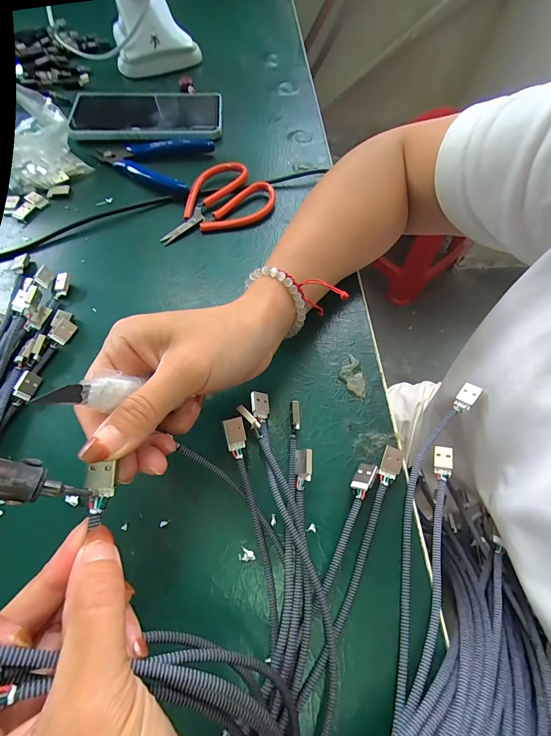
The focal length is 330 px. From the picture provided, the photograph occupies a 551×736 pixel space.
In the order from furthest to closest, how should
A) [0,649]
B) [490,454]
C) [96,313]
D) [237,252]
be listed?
[237,252] > [96,313] > [490,454] > [0,649]

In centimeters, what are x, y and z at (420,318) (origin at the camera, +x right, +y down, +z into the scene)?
(50.7, -17.3, 116.4)

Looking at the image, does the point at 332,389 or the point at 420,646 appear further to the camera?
the point at 332,389

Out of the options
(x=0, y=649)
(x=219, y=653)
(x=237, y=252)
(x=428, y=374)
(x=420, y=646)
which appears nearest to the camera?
(x=0, y=649)

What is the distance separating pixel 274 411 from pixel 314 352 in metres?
0.057

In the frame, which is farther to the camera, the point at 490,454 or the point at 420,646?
the point at 490,454

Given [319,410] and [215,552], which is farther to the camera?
[319,410]

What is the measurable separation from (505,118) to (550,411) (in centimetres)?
17.5

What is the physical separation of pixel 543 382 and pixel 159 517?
0.242 metres

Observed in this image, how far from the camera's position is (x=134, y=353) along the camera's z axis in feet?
0.530

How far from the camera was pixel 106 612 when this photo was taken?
0.110 m

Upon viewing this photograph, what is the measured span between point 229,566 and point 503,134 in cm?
29.9

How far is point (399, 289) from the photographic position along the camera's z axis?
3.704 feet

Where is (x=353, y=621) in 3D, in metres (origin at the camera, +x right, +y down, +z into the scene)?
(0.042, 0.137, 0.180)

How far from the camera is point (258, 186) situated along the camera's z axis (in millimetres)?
322

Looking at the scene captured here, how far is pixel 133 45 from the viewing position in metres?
0.421

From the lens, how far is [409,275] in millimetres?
1065

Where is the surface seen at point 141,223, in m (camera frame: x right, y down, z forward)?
(-0.127, -0.137, 0.313)

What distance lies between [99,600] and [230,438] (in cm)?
9.7

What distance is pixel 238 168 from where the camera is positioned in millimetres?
334

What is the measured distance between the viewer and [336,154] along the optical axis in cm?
120.7

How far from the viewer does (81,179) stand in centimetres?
34.0

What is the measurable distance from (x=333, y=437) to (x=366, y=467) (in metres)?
0.029
